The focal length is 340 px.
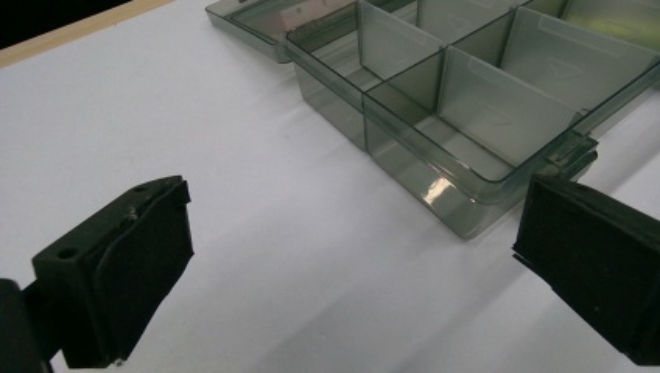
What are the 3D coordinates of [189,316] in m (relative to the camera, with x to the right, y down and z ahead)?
(-0.057, 0.052, 0.136)

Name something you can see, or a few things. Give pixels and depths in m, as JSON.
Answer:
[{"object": "box", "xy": [469, 117], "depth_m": 0.165}]

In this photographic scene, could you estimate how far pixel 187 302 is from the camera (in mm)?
139

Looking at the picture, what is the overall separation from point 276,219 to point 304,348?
58 millimetres

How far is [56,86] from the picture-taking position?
0.25m

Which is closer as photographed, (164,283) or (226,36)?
(164,283)

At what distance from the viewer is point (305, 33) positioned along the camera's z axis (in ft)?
0.58

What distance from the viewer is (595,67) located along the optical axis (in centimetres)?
15.0

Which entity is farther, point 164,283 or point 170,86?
point 170,86

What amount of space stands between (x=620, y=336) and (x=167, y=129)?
8.64 inches

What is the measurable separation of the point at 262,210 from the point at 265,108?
0.07 m

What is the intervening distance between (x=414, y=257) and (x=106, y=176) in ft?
0.56

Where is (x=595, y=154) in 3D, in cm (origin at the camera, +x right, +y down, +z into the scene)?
(9.5, -1.2, 12.0)

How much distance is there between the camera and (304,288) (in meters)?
0.14

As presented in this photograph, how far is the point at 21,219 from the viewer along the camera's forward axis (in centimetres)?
17.6

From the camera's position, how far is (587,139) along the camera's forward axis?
0.12 metres

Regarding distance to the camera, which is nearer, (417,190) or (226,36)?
(417,190)

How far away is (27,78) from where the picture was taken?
26.2 cm
